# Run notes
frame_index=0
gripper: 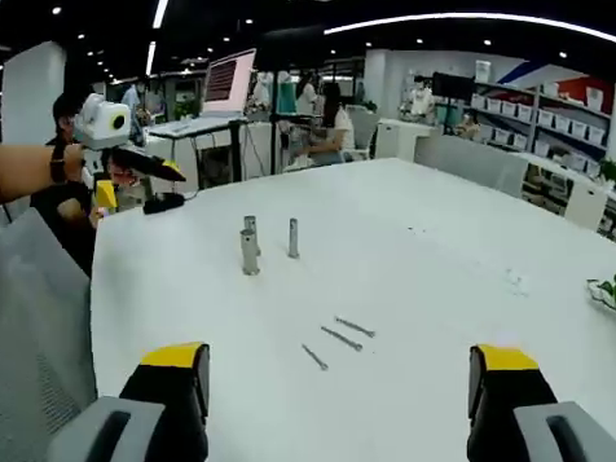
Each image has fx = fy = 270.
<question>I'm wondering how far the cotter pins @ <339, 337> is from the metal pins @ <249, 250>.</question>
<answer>approx. 18.7cm</answer>
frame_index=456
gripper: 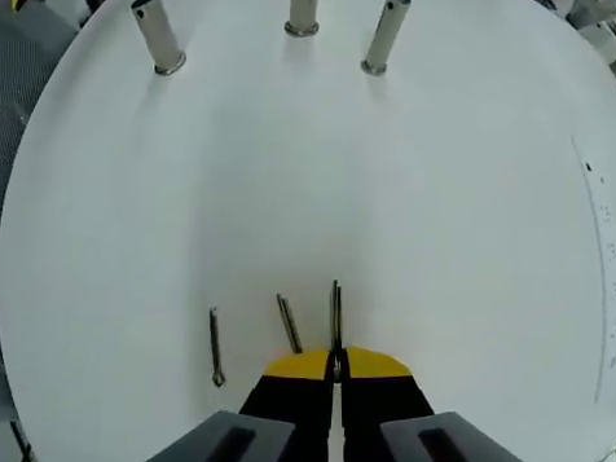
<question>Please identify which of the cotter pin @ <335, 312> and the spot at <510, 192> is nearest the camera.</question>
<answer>the cotter pin @ <335, 312></answer>
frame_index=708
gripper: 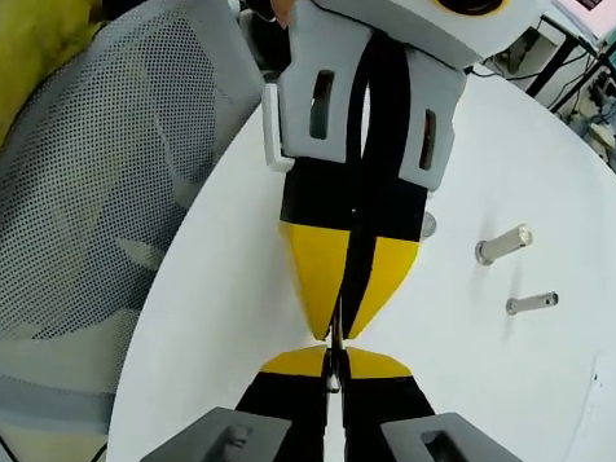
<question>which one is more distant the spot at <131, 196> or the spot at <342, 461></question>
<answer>the spot at <131, 196></answer>
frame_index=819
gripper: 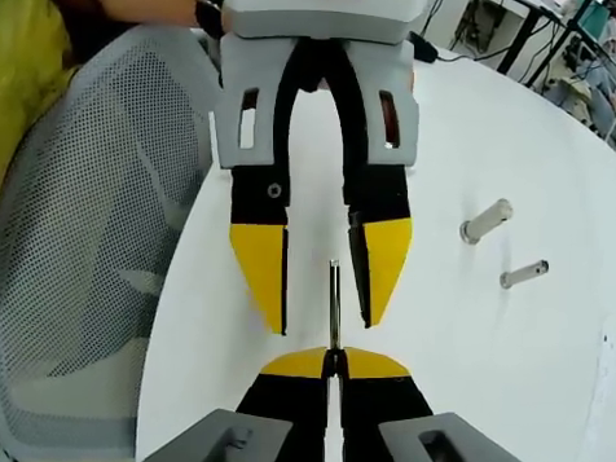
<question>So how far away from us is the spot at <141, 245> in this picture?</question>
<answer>approx. 24.1cm</answer>
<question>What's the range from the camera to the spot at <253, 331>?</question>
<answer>approx. 22.0cm</answer>
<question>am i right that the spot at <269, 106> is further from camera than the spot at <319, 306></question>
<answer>no</answer>
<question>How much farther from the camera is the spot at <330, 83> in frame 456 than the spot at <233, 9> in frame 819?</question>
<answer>8.5cm</answer>
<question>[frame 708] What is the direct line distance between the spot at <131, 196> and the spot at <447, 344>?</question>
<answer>approx. 31.5cm</answer>
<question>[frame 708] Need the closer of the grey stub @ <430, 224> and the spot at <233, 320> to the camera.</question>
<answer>the grey stub @ <430, 224></answer>
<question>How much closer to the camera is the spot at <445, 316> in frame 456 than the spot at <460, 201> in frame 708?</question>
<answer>13.0cm</answer>
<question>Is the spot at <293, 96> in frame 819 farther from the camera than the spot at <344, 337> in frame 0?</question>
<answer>no</answer>
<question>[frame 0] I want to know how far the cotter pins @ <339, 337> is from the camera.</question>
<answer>approx. 30.6cm</answer>
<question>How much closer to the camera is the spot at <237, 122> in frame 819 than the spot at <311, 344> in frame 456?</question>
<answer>2.4cm</answer>
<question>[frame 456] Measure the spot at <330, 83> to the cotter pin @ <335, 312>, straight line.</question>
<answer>approx. 13.9cm</answer>
